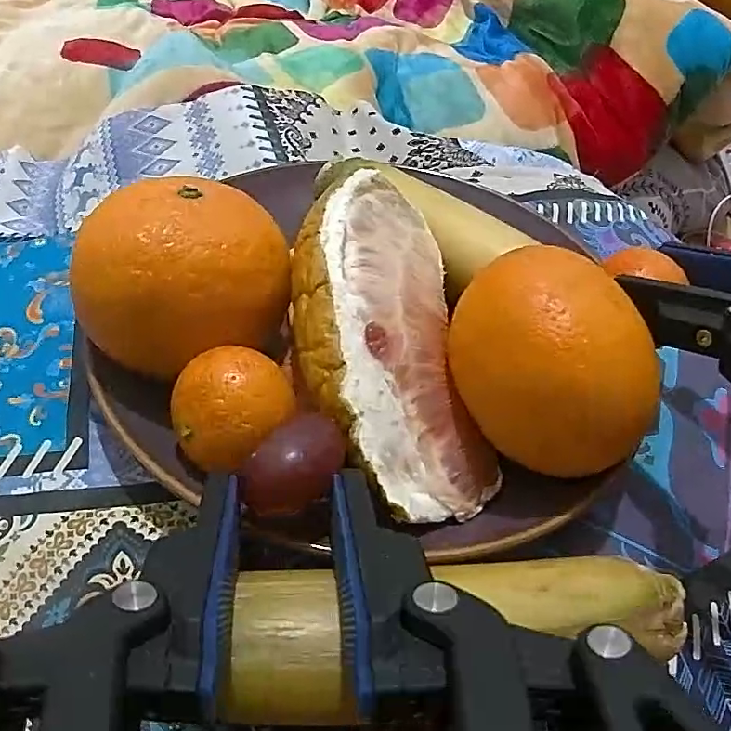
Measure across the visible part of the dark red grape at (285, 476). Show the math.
Actual size ≈ 2.7 cm
Opposite edges: (251, 511), (335, 426)
Size in pixels = √((335 − 251)² + (511 − 426)²) = 120 px
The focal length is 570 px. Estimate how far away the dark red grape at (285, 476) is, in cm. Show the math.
Distance from the camera = focal length × actual size / size in pixels = 570 × 2.7 / 120 = 12.8 cm
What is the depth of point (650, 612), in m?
0.097
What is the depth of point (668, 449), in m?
0.171
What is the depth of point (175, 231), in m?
0.148
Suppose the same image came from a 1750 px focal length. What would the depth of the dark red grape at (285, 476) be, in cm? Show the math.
Distance from the camera = focal length × actual size / size in pixels = 1750 × 2.7 / 120 = 39.4 cm
